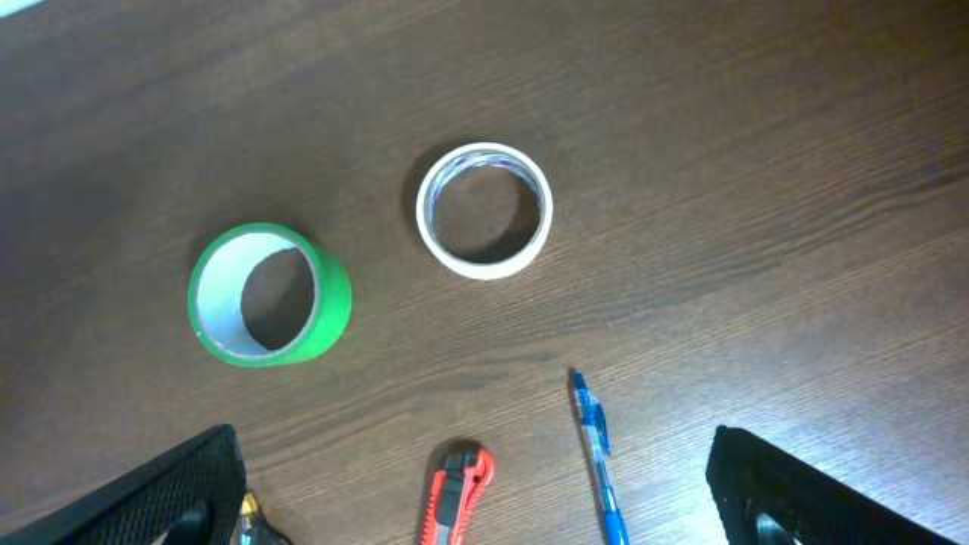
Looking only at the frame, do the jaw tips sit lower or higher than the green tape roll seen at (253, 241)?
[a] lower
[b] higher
[a] lower
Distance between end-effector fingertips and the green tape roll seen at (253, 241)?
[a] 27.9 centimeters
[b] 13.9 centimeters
[a] 27.9 centimeters
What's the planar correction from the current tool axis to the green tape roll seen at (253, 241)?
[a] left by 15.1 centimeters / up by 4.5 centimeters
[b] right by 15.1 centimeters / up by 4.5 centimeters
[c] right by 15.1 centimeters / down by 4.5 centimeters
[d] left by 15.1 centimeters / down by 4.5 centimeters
[d] left by 15.1 centimeters / down by 4.5 centimeters
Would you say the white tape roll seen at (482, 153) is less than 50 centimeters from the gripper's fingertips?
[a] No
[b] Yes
[b] Yes
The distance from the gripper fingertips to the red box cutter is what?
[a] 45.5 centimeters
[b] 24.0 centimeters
[b] 24.0 centimeters
